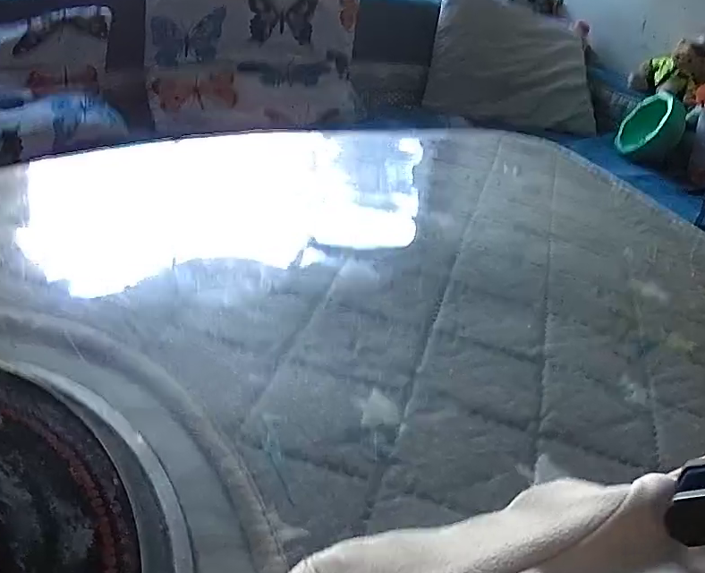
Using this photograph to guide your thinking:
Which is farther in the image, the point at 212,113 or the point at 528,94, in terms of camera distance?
the point at 528,94

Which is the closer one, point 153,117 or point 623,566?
point 623,566

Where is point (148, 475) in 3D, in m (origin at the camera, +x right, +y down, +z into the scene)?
(-0.070, 0.061, 0.210)

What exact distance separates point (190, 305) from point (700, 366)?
0.861 ft

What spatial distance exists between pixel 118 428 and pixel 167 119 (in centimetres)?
148.3

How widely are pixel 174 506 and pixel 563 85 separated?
7.150ft

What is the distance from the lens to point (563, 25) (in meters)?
2.195

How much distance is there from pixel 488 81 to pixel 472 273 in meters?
1.841

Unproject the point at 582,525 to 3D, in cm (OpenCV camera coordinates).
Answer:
(6.6, 6.7, 17.3)

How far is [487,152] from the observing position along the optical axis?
581 mm

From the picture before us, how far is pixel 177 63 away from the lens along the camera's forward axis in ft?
5.347

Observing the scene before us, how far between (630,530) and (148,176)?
0.368 metres

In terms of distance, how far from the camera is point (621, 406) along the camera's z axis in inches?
10.86

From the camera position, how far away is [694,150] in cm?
179.3

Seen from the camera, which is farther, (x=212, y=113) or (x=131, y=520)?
(x=212, y=113)

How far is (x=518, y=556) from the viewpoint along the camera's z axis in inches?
6.54

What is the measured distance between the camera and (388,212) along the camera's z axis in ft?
1.388

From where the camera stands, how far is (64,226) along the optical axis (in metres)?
0.360

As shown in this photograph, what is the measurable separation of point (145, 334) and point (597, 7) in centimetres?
262.4

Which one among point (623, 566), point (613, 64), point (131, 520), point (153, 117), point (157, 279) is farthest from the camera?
point (613, 64)

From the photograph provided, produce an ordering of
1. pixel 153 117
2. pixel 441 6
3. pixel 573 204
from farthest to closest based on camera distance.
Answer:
pixel 441 6, pixel 153 117, pixel 573 204

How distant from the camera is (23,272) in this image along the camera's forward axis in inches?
12.31

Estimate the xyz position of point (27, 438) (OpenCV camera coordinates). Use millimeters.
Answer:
(-120, 49, 217)
